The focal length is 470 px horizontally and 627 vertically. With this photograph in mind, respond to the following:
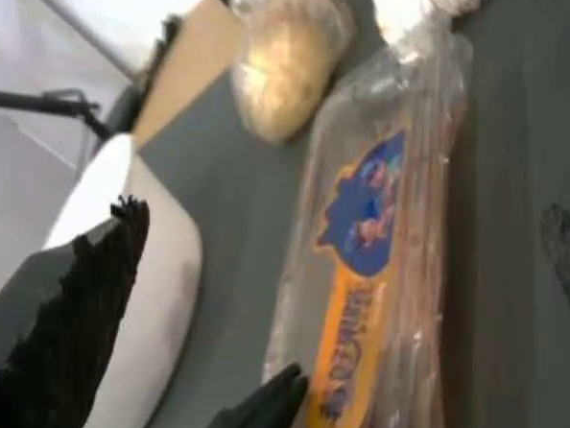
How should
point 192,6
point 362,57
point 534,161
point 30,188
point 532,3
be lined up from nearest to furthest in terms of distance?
point 534,161 < point 532,3 < point 362,57 < point 192,6 < point 30,188

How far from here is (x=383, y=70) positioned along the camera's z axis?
0.267m

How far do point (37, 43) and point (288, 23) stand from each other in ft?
2.904

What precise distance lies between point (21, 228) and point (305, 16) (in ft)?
3.578

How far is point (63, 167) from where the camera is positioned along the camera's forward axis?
1337 millimetres

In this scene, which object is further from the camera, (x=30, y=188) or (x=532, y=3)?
(x=30, y=188)

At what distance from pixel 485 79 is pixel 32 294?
0.783 ft

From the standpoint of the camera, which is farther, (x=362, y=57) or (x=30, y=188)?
(x=30, y=188)

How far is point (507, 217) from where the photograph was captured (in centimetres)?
21.1

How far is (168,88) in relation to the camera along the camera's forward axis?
0.792 m

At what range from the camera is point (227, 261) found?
1.290ft

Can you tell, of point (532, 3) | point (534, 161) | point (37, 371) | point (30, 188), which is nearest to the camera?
point (37, 371)

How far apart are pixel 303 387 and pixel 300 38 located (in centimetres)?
21.9

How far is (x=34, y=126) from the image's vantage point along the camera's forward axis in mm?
1267

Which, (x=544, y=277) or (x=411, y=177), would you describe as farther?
(x=411, y=177)

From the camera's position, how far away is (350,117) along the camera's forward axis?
27.6 cm

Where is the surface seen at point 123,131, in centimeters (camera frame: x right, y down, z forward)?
(-29.5, -11.3, 86.6)

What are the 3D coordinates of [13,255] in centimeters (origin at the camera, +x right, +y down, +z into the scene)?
(-65.9, 7.6, 115.7)

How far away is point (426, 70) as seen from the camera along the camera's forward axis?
24.4cm

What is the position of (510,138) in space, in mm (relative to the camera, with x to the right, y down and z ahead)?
(112, -28, 225)

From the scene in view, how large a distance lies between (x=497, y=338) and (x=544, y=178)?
0.193 ft

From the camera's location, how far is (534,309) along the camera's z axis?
18.6cm
